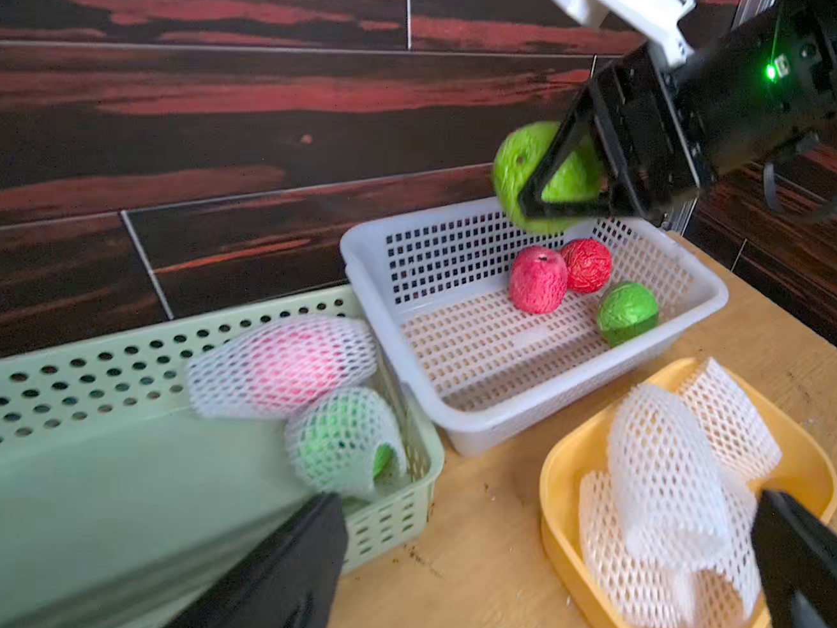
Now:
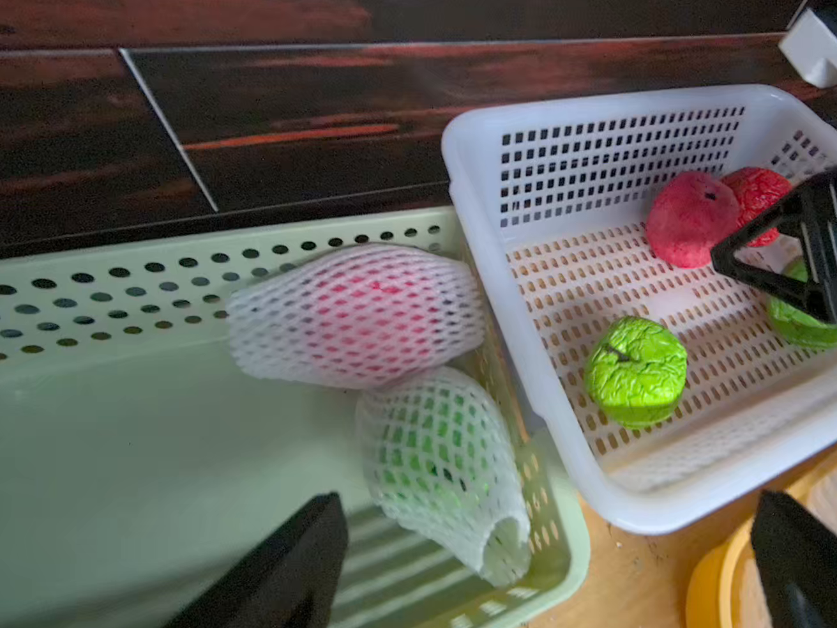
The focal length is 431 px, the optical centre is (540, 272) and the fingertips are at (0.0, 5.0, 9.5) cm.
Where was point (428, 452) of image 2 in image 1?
[336, 437]
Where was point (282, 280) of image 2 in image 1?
[227, 344]
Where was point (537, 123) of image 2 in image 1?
[411, 226]
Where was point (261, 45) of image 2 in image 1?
[215, 198]
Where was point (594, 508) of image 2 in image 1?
[440, 423]
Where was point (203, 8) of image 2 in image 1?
[178, 181]
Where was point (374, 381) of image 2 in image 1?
[296, 404]
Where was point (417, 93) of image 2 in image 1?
[322, 217]
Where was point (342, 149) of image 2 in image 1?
[271, 261]
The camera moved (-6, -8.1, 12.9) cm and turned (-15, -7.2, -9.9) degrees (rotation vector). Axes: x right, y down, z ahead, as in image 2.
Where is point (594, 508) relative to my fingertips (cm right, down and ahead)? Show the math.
Match in image 1: (440, 423)
Lens distortion: small
With the camera's turn undone = (440, 423) rotated by (15, 7.2, 9.9) degrees = (486, 290)
Shift in y = 290 - 508 = -218 px
Pixels from centre = 290 - 272 = 18 px
Depth = (focal length * move down - pixels from centre * move ahead) / shift = (431 * (-8.1) - 18 * 12.9) / (-218) = (-3491.1 - 232.2) / (-218) = -3723.3 / (-218) = 17.1 cm
Right of the camera ~ 2.1 cm
Down from the camera ~ 8.8 cm
Offset = (right, down, depth) - fingertips = (2.1, 8.8, 17.1) - (0.0, 5.0, 9.5) = (2.1, 3.8, 7.6) cm
Is that point where the fingertips would close? no
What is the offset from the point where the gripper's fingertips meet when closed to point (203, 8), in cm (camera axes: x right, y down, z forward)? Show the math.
Match in image 1: (178, 181)
Lens distortion: small
With the camera's turn undone = (178, 181) rotated by (15, 7.2, 9.9) degrees = (259, 9)
Shift in x = 259 - 203 = 56 px
Pixels from centre = 259 - 540 = -281 px
Depth = (focal length * move right - pixels from centre * move ahead) / shift = (431 * (-6) - (-281) * 12.9) / 56 = (-2586 - (-3624.9)) / 56 = 1038.9 / 56 = 18.6 cm
Right of the camera ~ -14.7 cm
Down from the camera ~ -10.7 cm
Offset = (right, down, depth) - fingertips = (-14.7, -10.7, 18.6) - (0.0, 5.0, 9.5) = (-14.7, -15.7, 9.1) cm
Is that point where the fingertips would close? no
